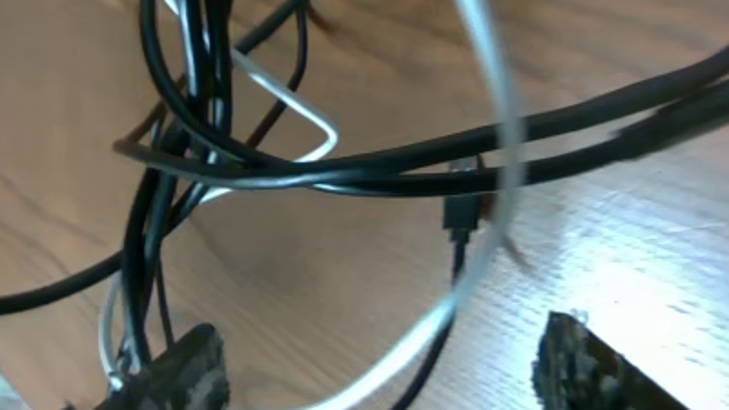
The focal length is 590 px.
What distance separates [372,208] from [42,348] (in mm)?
470

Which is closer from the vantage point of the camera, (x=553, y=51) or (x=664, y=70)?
(x=664, y=70)

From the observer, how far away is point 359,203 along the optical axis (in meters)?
0.286

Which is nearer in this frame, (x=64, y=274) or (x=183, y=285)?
(x=183, y=285)

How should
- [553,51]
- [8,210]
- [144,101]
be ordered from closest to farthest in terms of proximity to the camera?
[553,51], [144,101], [8,210]

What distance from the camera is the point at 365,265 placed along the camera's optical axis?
0.292 m

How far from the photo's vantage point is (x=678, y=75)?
0.187 m

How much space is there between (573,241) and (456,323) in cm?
6.9

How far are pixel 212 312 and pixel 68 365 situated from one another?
0.851 feet

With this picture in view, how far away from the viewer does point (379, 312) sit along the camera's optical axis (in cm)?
29.3

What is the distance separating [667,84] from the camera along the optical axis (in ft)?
0.621

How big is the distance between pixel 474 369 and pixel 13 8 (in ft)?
1.540

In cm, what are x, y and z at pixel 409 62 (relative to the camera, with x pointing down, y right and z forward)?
(-6.1, 1.9, 25.0)

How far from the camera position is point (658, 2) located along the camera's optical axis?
186 mm

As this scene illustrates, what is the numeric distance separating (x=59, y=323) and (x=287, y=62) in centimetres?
39.9

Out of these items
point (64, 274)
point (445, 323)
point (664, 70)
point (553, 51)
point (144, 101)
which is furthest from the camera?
point (64, 274)

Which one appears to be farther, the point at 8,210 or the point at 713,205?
the point at 8,210

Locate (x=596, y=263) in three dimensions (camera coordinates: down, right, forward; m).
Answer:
(0.021, 0.086, 0.219)

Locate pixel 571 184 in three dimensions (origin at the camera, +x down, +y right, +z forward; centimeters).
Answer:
(-0.8, 7.6, 21.8)

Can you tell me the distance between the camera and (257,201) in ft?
1.092

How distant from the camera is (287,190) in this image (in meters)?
0.316

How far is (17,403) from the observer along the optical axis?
96.2 cm

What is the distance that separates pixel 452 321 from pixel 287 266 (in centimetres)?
10.5
